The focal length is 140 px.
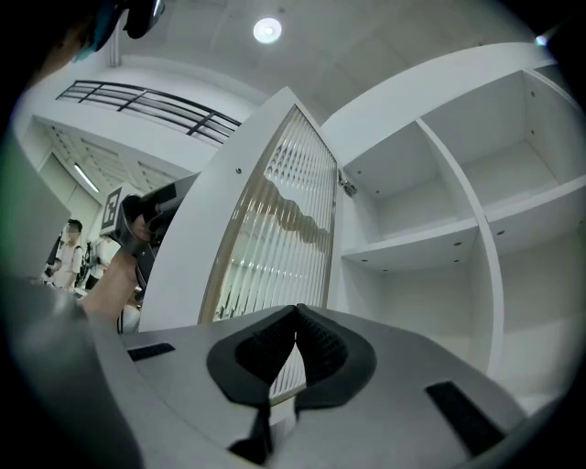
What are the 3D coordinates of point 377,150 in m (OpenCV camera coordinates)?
(0.249, -0.251, 0.343)

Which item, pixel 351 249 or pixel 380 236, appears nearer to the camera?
pixel 351 249

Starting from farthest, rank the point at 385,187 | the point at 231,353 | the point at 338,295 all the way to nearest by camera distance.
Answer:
1. the point at 385,187
2. the point at 338,295
3. the point at 231,353

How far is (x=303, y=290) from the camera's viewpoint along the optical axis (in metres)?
0.23

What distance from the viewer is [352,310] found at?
29.2cm

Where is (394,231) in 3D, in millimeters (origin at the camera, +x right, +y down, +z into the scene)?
(355, -10, 433)

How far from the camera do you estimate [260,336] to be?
0.06 m

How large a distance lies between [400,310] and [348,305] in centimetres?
19.9

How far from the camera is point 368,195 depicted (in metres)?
0.49

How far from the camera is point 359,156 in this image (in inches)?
14.77

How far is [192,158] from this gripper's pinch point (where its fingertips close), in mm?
1783

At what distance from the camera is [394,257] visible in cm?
25.9

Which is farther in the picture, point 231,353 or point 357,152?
point 357,152

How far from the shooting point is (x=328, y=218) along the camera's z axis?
31.5 centimetres

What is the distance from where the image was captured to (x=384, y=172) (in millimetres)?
405

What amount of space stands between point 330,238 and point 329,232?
0.01 m

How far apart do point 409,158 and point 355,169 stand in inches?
7.09

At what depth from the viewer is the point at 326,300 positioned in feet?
0.85

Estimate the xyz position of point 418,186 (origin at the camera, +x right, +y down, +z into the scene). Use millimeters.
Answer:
(451, -173, 388)

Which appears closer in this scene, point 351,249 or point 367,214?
point 351,249

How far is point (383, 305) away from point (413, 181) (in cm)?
44.2

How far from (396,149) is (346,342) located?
48.7 cm

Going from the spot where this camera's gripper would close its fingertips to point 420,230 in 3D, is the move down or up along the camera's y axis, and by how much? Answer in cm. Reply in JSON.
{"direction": "up", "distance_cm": 6.5}

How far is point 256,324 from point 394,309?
455 mm

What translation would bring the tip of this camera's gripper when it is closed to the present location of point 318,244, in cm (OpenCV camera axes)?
(5.5, -3.3, 17.1)

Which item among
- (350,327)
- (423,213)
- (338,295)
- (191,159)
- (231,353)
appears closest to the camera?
(231,353)

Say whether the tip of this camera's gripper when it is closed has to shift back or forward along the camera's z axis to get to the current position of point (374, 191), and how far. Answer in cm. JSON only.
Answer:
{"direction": "forward", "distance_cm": 39.0}
